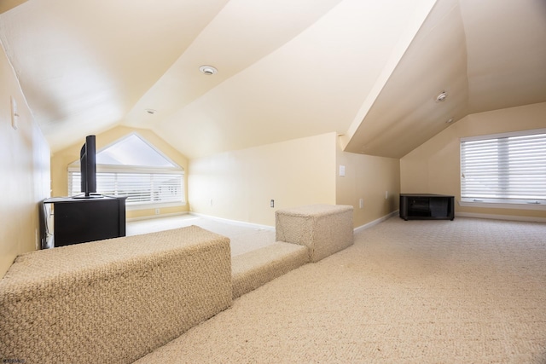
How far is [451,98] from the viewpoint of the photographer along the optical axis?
2.94m

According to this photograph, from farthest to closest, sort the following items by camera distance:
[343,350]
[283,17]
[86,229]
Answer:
1. [86,229]
2. [283,17]
3. [343,350]

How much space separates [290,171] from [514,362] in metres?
2.62

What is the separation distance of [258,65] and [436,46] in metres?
1.49

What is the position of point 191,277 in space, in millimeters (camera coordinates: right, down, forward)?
(-374, 439, 1020)

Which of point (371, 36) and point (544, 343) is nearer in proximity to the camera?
point (544, 343)

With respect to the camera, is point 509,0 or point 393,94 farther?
point 393,94

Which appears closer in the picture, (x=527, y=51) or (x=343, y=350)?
(x=343, y=350)

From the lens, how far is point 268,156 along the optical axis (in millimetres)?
3510

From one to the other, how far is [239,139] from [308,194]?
1.49 m

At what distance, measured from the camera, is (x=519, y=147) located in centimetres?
355

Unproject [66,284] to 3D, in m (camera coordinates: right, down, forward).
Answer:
(-0.66, 0.33, 0.71)

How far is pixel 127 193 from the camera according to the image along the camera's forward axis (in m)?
4.48

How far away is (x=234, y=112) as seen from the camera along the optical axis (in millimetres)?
3027

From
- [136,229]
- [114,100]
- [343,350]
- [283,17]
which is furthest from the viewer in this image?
[136,229]

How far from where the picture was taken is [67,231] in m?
1.79

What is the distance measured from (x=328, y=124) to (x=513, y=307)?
211 centimetres

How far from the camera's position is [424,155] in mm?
4355

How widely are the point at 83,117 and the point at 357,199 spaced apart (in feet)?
11.7

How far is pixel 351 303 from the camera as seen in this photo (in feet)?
4.14

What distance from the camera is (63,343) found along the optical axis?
0.70m

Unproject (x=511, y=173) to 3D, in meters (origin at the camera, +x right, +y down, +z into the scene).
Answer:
(3.91, -0.14, 3.64)

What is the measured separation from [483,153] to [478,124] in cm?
51
